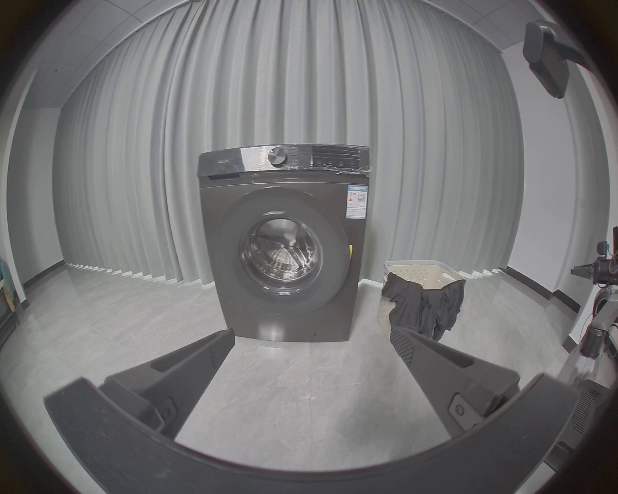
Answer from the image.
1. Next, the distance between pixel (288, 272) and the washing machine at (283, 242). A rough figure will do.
~0.13 metres
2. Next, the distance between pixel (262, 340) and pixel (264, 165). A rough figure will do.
~0.77 metres
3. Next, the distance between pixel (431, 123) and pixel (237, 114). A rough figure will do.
~1.37 metres
